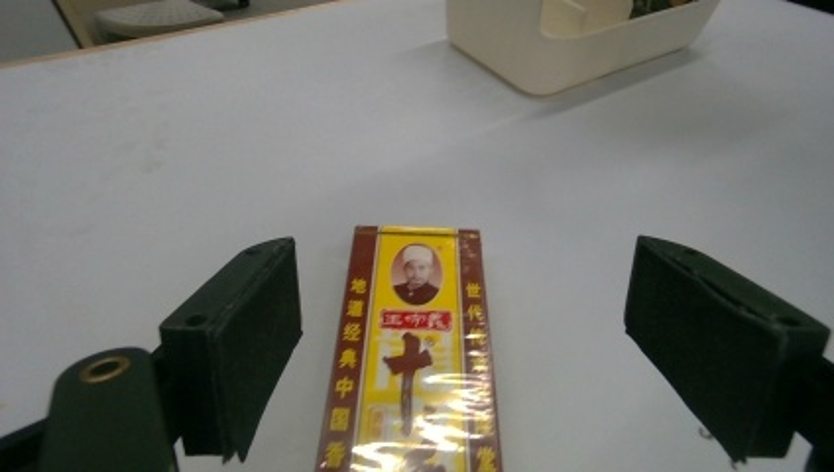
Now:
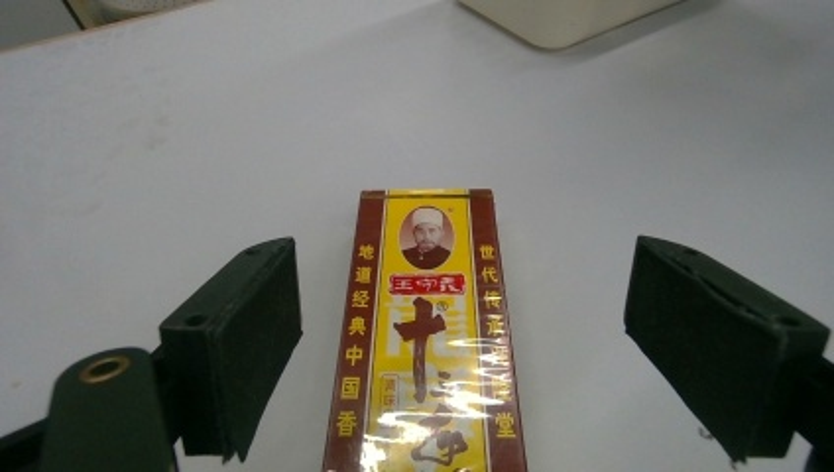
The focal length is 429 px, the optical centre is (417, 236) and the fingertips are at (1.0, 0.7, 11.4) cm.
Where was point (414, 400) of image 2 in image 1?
[401, 433]
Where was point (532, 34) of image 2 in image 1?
[521, 80]
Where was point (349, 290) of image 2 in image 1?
[341, 323]
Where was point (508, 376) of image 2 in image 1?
[490, 412]
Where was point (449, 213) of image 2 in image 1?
[438, 251]
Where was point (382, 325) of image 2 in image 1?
[372, 358]
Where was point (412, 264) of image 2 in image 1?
[402, 300]
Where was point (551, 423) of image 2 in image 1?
[530, 458]
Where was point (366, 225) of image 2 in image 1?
[359, 259]
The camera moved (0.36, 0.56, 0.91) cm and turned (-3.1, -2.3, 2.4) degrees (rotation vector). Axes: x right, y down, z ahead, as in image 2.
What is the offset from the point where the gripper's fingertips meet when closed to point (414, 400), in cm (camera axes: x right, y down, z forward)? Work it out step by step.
In image 1: (401, 433)
Lens distortion: small
With the camera's turn undone = (401, 433) rotated by (3.1, 2.3, -2.4) degrees = (426, 406)
Parallax in x = 426 − 414 = 12 px
Pixels from centre = 426 − 417 = 9 px
Depth = (focal length × move right − pixels from centre × move ahead) / parallax = (429 × 0.36 − 9 × 0.91) / 12 = (154.44 − 8.19) / 12 = 146.25 / 12 = 12.2 cm
Right of the camera = (x − centre x) × depth / focal length = (414 − 417) × 12.2 / 429 = -0.1 cm
Down from the camera = (y − centre y) × depth / focal length = (400 − 236) × 12.2 / 429 = 4.7 cm
Offset = (right, down, depth) − fingertips = (-0.1, 4.7, 12.2) − (1.0, 0.7, 11.4) = (-1.1, 4.0, 0.8) cm
Between the fingers? no
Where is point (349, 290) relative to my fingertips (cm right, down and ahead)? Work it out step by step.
In image 1: (341, 323)
Lens distortion: small
With the camera's turn undone = (341, 323) rotated by (3.1, 2.3, -2.4) degrees = (362, 301)
Parallax in x = 362 − 349 = 13 px
Pixels from centre = 362 − 417 = -55 px
Depth = (focal length × move right − pixels from centre × move ahead) / parallax = (429 × 0.36 − (-55) × 0.91) / 13 = (154.44 − (-50.05)) / 13 = 204.49 / 13 = 15.7 cm
Right of the camera = (x − centre x) × depth / focal length = (349 − 417) × 15.7 / 429 = -2.5 cm
Down from the camera = (y − centre y) × depth / focal length = (290 − 236) × 15.7 / 429 = 2.0 cm
Offset = (right, down, depth) − fingertips = (-2.5, 2.0, 15.7) − (1.0, 0.7, 11.4) = (-3.5, 1.3, 4.3) cm
Between the fingers? no
